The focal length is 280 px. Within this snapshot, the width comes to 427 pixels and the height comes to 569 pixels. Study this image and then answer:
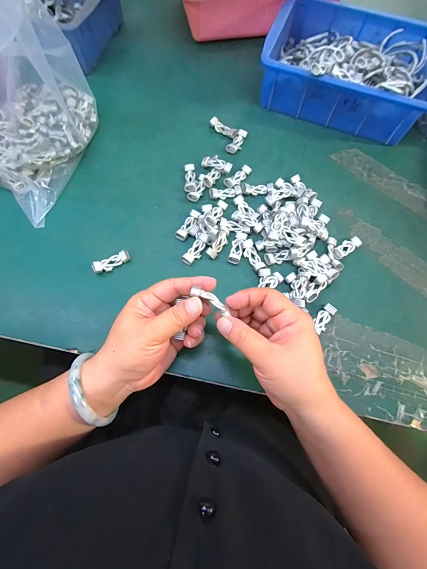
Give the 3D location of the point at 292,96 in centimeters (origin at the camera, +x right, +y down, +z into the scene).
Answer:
(11.6, -27.7, 40.6)

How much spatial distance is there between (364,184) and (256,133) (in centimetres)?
17.7

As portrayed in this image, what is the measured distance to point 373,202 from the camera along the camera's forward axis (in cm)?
38.4

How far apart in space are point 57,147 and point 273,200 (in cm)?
30.5

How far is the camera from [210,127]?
42.0 cm

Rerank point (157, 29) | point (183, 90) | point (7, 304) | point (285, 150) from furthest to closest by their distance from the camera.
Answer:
point (157, 29), point (183, 90), point (285, 150), point (7, 304)

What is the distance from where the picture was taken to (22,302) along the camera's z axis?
1.064ft

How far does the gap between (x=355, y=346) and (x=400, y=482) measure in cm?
13.0

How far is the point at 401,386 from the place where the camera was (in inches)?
11.98

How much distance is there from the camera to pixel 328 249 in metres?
0.349

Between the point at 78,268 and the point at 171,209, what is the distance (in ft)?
0.460

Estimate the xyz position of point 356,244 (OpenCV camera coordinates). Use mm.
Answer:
(185, -51, 355)

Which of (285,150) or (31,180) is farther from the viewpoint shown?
(285,150)

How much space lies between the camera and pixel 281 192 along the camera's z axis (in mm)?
369

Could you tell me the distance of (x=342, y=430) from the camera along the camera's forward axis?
219 mm

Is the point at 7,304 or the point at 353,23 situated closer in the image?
the point at 7,304

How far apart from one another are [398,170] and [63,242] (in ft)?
1.598

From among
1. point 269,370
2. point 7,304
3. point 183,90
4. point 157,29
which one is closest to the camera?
point 269,370

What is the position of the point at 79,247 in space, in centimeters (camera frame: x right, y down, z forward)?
(-17.2, -4.7, 35.2)

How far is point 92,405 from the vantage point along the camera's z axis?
0.789 ft

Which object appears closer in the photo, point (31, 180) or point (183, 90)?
point (31, 180)

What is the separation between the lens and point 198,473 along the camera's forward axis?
0.194 m

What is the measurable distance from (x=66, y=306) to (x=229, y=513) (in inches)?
10.51
